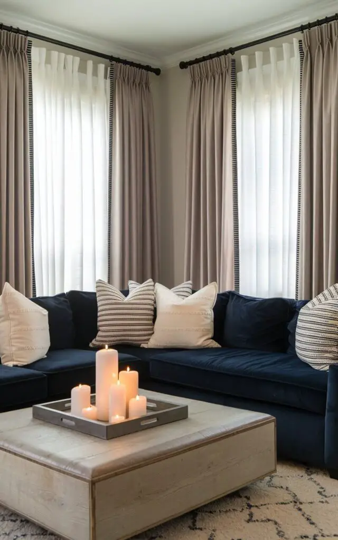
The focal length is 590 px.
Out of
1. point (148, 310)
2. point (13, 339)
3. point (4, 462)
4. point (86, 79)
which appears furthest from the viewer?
point (86, 79)

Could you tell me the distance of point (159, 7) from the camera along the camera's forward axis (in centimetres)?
447

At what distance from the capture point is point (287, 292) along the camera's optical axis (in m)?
4.68

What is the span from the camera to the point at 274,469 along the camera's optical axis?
264cm

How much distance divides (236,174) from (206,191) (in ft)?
1.06

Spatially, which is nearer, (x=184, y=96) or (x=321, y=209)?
(x=321, y=209)

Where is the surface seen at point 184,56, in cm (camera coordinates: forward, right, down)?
(543, 14, -196)

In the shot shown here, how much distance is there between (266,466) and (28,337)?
5.47ft

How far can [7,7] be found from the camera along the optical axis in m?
4.38

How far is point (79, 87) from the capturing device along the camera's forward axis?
5.02m

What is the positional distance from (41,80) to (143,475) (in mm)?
3602

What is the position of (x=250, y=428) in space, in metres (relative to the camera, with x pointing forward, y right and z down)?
(2.51, 0.34, 0.68)

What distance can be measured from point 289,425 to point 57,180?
286 cm

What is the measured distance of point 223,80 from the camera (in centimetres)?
507

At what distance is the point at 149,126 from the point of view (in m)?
5.54

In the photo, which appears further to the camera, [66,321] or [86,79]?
[86,79]

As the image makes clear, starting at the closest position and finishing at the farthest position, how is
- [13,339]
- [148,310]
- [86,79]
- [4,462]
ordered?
1. [4,462]
2. [13,339]
3. [148,310]
4. [86,79]

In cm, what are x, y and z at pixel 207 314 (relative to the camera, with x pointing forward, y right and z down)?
(400, 26, 30)

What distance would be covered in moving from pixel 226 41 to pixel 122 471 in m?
4.11

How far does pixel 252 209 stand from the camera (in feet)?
16.2

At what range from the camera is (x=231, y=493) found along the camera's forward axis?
102 inches

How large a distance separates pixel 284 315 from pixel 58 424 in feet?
6.15
